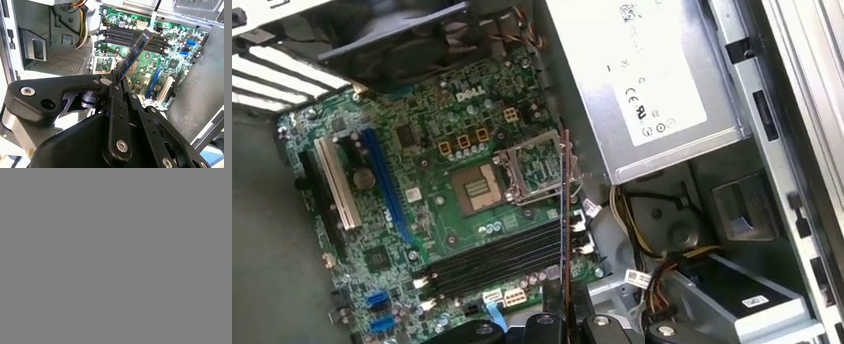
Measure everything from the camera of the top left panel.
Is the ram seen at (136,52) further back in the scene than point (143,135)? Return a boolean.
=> true
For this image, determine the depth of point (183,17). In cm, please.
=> 30.1 cm
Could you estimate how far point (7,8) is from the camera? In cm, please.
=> 15.0 cm
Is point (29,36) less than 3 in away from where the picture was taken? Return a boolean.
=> false
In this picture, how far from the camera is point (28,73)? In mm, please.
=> 201 mm
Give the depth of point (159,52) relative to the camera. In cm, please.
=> 32.5 cm
